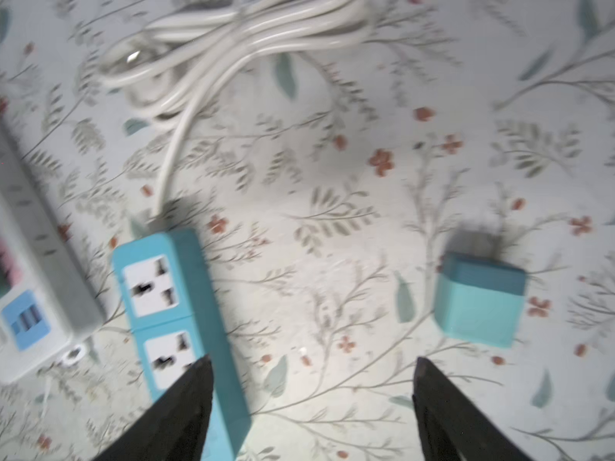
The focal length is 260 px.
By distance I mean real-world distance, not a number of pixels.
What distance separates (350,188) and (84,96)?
224 millimetres

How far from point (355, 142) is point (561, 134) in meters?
0.128

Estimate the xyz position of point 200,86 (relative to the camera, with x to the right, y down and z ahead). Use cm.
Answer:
(-7.0, -8.8, 16.9)

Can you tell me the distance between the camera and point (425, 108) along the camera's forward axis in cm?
16.9

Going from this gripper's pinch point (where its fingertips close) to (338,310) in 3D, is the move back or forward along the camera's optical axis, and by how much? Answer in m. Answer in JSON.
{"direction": "forward", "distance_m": 0.094}

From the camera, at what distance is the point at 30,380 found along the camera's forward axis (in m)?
0.241

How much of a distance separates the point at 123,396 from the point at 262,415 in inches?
4.81

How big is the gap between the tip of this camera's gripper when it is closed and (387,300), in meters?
0.104

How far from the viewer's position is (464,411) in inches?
2.72

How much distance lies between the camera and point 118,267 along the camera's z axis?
18.2 centimetres

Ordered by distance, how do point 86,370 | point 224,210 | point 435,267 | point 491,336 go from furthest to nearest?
point 86,370, point 224,210, point 435,267, point 491,336

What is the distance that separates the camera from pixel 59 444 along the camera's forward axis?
0.241 meters

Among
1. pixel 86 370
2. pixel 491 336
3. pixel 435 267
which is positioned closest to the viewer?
pixel 491 336

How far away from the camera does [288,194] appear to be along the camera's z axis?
18.9cm

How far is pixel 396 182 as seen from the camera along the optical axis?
0.577ft

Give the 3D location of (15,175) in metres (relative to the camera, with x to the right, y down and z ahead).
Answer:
(-0.234, -0.042, 0.212)

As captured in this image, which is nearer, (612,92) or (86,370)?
(612,92)

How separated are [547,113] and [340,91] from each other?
13.1 cm

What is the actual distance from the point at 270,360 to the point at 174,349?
0.067 metres

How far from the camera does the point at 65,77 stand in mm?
212

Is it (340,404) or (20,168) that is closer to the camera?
(340,404)

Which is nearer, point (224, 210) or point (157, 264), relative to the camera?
point (157, 264)

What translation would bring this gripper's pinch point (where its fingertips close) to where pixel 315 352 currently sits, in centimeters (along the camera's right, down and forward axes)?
(0.5, 3.6, 10.0)

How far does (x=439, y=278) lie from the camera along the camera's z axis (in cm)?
17.2

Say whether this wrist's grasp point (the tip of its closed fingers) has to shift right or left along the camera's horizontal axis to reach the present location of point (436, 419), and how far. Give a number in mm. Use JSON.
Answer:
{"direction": "right", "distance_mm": 40}

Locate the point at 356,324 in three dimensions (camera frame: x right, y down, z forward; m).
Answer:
(0.036, 0.063, 0.188)

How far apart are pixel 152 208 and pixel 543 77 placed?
0.285m
